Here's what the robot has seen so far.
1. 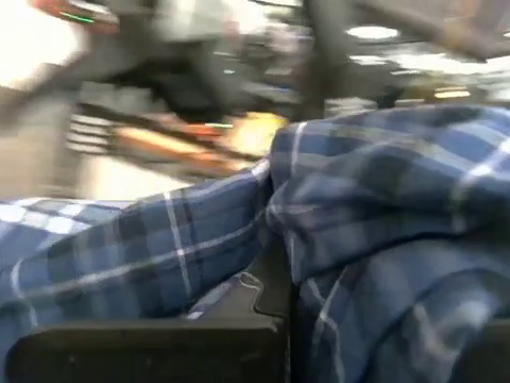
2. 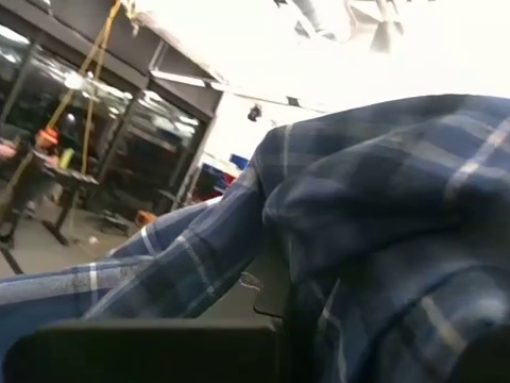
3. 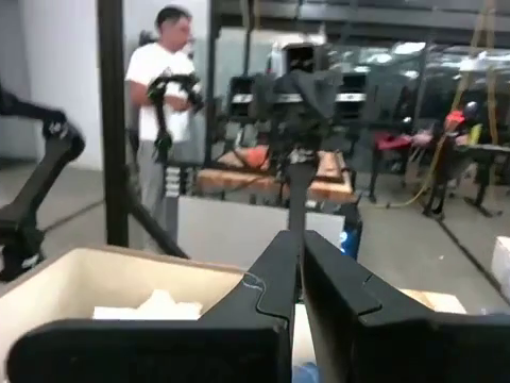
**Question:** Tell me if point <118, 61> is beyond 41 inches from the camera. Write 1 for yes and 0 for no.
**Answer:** 0

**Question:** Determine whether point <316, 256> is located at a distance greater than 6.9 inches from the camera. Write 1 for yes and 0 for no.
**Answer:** 0

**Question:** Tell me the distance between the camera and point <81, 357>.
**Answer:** The camera is 1.4 inches from point <81, 357>.

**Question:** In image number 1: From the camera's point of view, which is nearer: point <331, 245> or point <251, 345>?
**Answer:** Point <251, 345> is closer.

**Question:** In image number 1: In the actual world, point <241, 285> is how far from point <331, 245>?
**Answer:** Looks like 0.8 inches.

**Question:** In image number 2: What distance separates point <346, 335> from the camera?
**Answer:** I'd estimate 2.5 inches.

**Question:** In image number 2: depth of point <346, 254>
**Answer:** The camera is 2.8 inches from point <346, 254>.

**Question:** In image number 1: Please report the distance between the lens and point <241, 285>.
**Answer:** About 2.7 inches.

